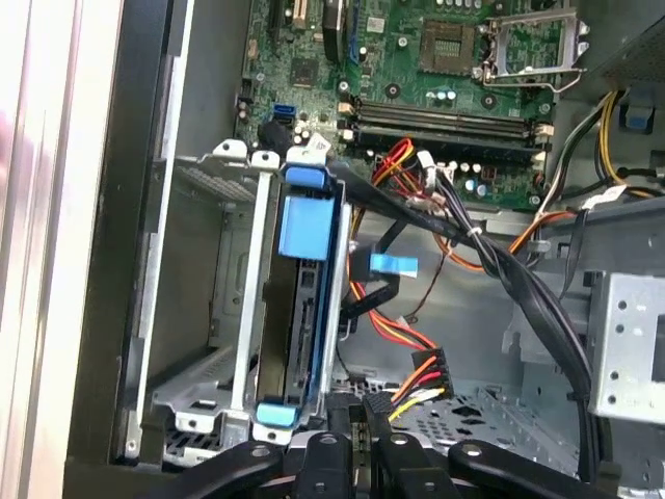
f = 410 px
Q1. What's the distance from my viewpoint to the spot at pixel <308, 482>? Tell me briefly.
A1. 9.1 cm, roughly.

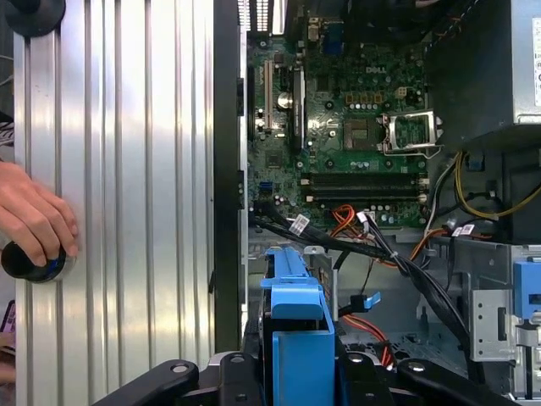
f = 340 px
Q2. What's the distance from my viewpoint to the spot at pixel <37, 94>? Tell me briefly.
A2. 44.1 cm, roughly.

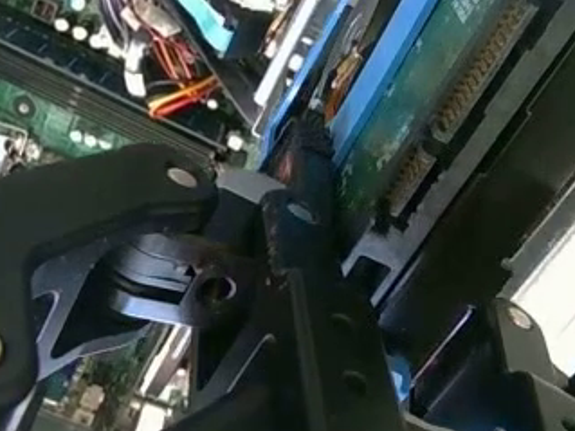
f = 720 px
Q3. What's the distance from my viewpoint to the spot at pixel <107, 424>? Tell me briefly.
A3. 45.6 cm, roughly.

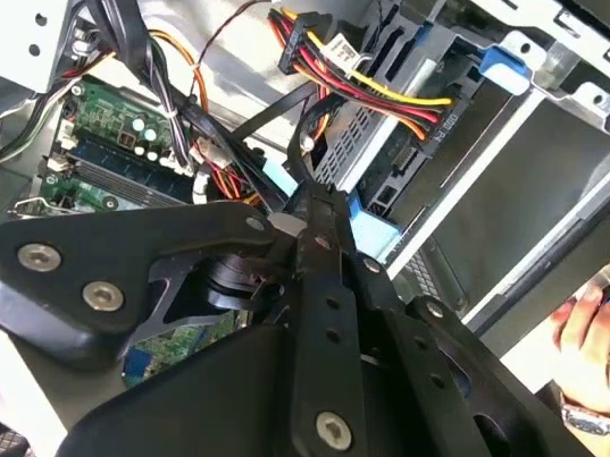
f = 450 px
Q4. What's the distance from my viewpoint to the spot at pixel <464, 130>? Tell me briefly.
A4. 17.3 cm, roughly.

